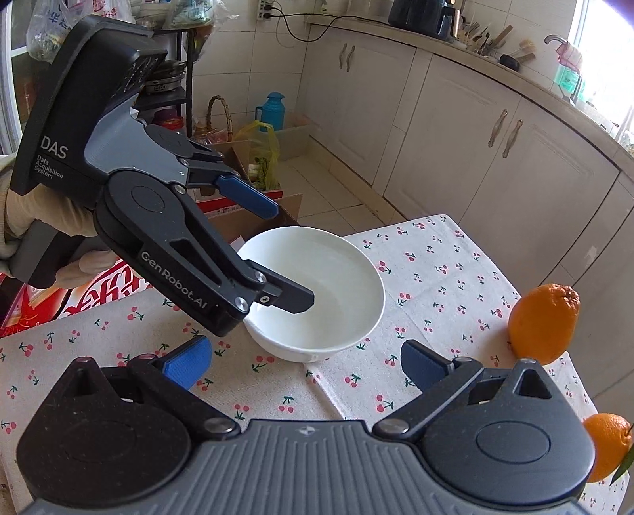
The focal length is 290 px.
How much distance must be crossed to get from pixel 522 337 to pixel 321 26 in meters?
1.623

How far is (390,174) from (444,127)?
352 millimetres

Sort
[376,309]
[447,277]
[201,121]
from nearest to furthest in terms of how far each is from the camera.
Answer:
[376,309] < [447,277] < [201,121]

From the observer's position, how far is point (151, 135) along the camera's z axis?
15.5 cm

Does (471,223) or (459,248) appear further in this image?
(471,223)

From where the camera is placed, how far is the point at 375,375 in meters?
0.224

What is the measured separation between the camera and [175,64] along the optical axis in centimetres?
95.2

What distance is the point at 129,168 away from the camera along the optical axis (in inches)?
4.53

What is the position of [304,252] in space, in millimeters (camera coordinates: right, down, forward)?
(-2, -16, 241)

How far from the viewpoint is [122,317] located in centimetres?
21.4

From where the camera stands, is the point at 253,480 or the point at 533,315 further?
the point at 533,315

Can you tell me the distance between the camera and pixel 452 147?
0.880m

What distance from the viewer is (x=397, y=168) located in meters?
1.143

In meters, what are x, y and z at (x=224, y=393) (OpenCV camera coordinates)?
(-0.060, 0.087, 0.194)

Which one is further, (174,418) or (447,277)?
(447,277)

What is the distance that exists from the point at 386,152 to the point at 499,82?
0.600 meters

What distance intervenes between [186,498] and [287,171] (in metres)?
1.560

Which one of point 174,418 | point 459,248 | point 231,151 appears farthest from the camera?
point 231,151

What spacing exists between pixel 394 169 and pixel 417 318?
1.041 metres

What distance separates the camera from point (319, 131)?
1.515 m

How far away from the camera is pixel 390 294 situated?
0.929ft

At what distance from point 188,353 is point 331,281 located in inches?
5.91

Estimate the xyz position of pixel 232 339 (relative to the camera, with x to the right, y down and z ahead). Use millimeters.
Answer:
(-59, 53, 224)
